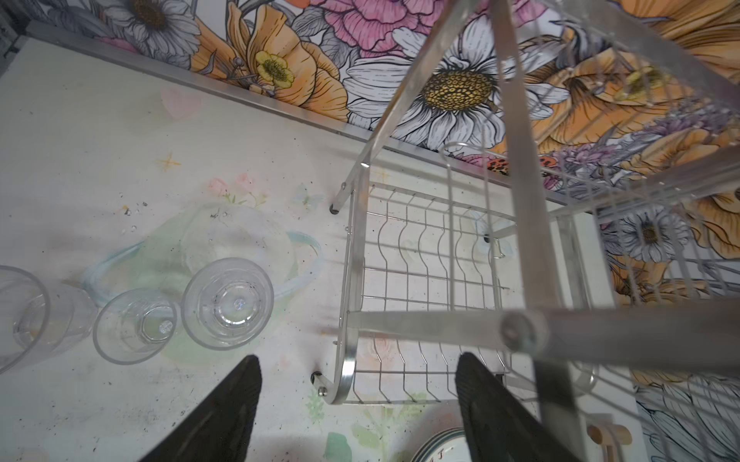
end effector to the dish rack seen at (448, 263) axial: 32 cm.
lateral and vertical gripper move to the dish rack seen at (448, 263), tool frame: Right by 16 cm, down by 18 cm.
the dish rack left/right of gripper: Right.
